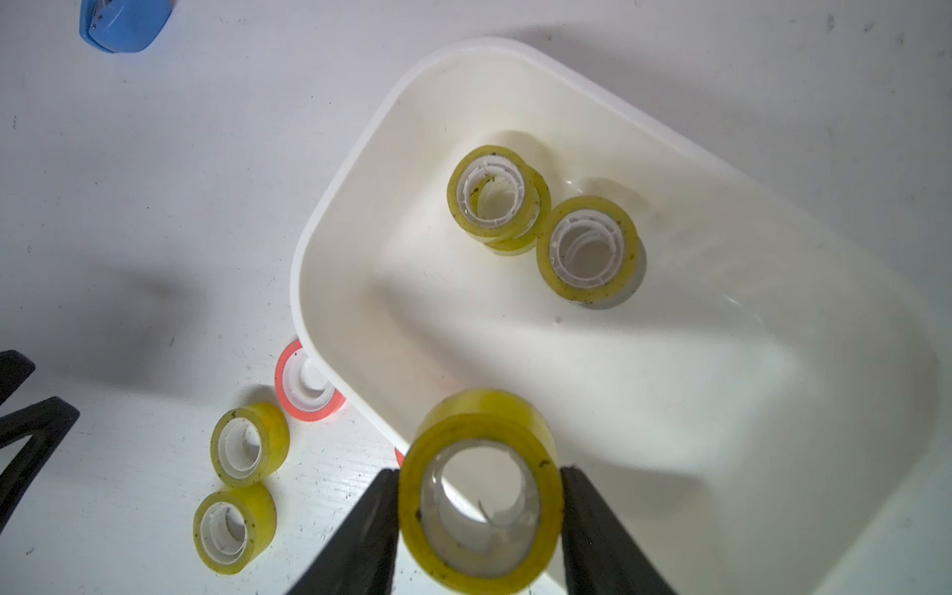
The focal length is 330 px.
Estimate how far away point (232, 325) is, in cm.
24.4
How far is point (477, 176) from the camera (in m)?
0.180
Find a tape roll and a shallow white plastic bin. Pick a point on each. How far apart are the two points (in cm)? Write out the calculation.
Tape roll: pixel (491, 556), depth: about 8.7 cm
Shallow white plastic bin: pixel (739, 399), depth: about 17.9 cm
Difference across the image: about 13.8 cm
Depth difference = 17.9 - 8.7 = 9.2 cm
Total distance = sqrt(difference across the image^2 + depth difference^2) = sqrt(13.8^2 + 9.2^2) = 16.6 cm
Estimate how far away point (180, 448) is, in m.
0.247
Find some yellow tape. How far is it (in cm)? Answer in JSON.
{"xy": [242, 463], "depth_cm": 22.6}
